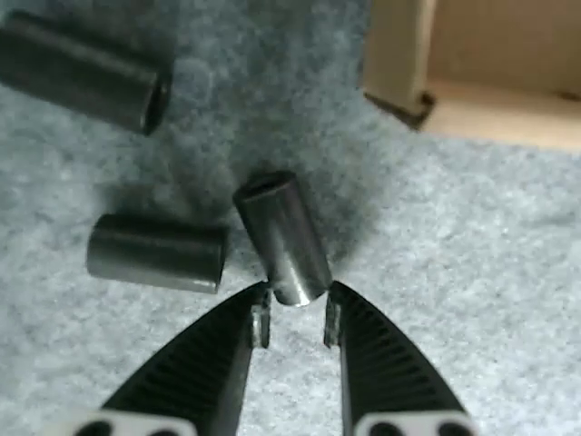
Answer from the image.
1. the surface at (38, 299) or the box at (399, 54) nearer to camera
the box at (399, 54)
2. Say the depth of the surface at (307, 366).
approximately 0.141 m
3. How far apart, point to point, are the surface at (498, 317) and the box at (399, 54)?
approximately 0.103 m
